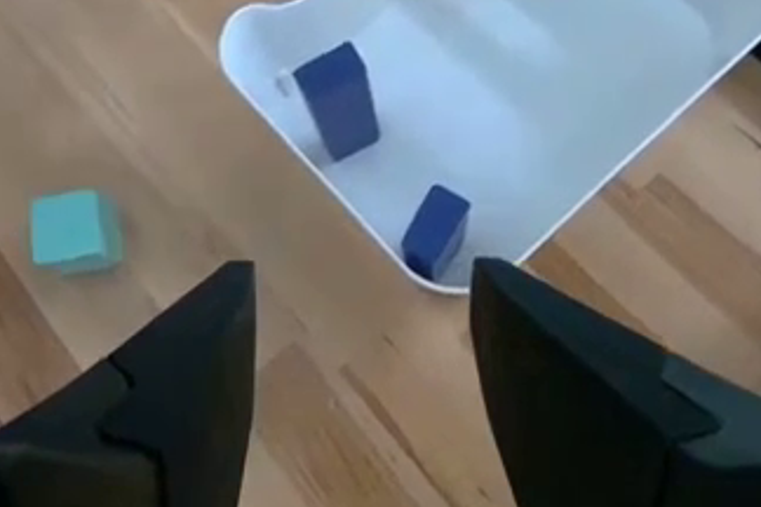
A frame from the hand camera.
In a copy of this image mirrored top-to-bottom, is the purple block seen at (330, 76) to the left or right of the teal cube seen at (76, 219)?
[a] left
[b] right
b
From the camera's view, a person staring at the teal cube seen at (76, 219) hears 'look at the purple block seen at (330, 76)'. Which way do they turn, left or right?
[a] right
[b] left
a
